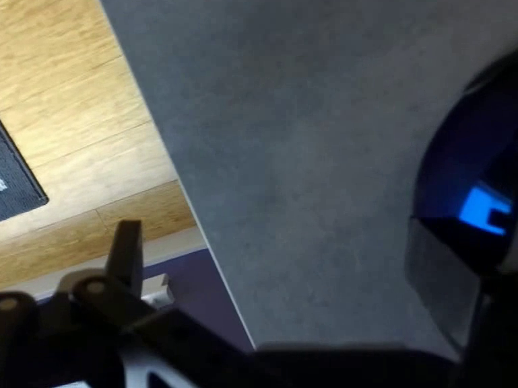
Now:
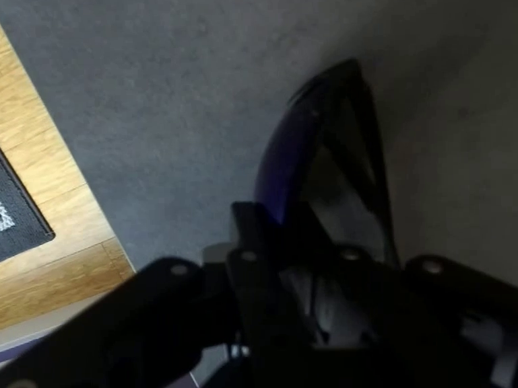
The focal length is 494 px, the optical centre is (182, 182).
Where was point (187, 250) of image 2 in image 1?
[274, 240]
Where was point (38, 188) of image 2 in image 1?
[32, 152]
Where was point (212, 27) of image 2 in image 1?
[337, 10]
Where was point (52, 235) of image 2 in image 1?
[45, 199]
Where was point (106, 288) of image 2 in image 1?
[99, 253]
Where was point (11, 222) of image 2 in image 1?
[3, 186]
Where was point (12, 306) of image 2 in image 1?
[2, 269]
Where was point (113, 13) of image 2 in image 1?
out of view
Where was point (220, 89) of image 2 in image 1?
[336, 76]
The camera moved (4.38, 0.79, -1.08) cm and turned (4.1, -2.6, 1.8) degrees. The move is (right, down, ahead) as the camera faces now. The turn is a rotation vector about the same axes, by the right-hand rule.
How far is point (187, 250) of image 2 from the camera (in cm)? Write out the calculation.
In image 1: (274, 240)
Lens distortion: small
With the camera's turn undone = (274, 240) rotated by (-4.1, 2.6, -1.8) degrees = (301, 274)
Parallax in x = 301 − 187 = 114 px
Pixels from centre = 301 − 182 = 119 px
Depth = (focal length × move right − pixels from centre × move ahead) ÷ parallax = (494 × 4.38 − 119 × (-1.08)) ÷ 114 = (2163.72 − (-128.52)) ÷ 114 = 2292.24 ÷ 114 = 20.1 cm
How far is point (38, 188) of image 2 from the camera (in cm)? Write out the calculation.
In image 1: (32, 152)
Lens distortion: small
With the camera's turn undone = (32, 152) rotated by (-4.1, 2.6, -1.8) degrees = (56, 192)
Parallax in x = 56 − 38 = 18 px
Pixels from centre = 56 − 182 = -126 px
Depth = (focal length × move right − pixels from centre × move ahead) ÷ parallax = (494 × 4.38 − (-126) × (-1.08)) ÷ 18 = (2163.72 − 136.08) ÷ 18 = 2027.64 ÷ 18 = 112.6 cm
